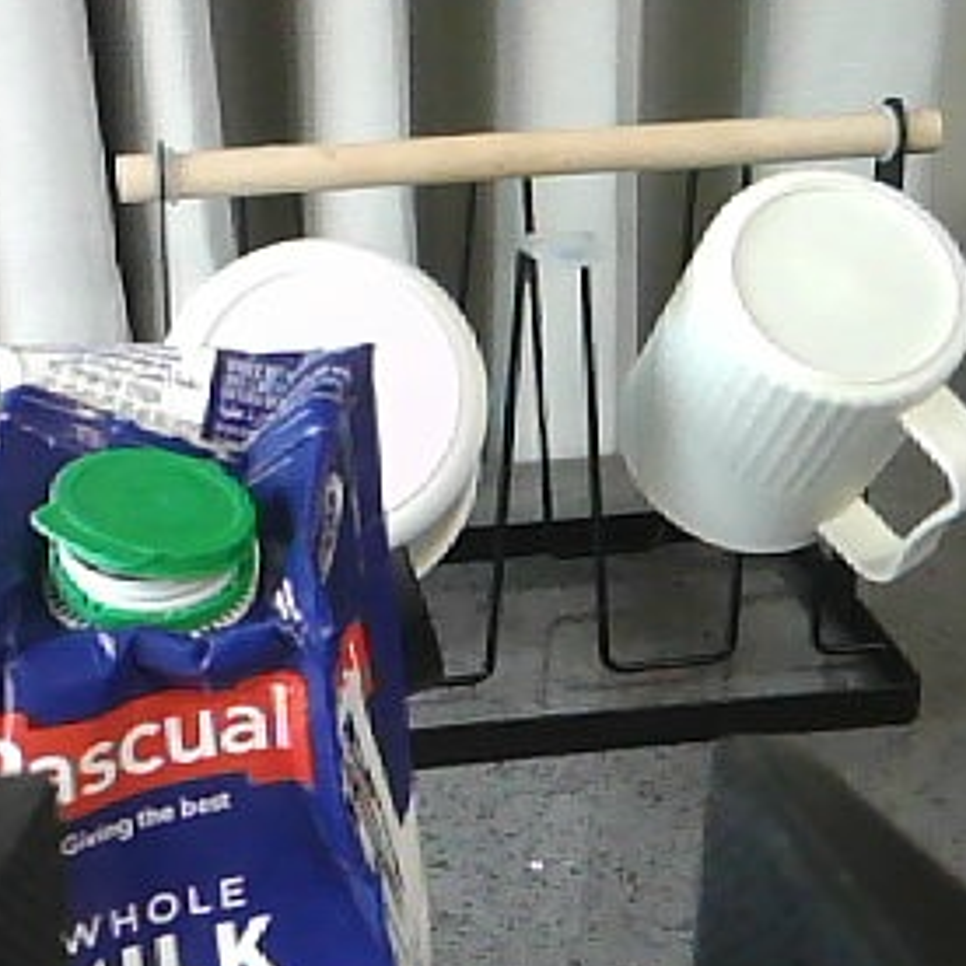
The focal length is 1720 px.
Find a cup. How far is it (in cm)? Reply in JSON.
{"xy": [813, 334], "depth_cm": 44.9}
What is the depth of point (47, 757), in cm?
23.7
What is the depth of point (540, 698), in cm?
54.4
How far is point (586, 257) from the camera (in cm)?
45.9
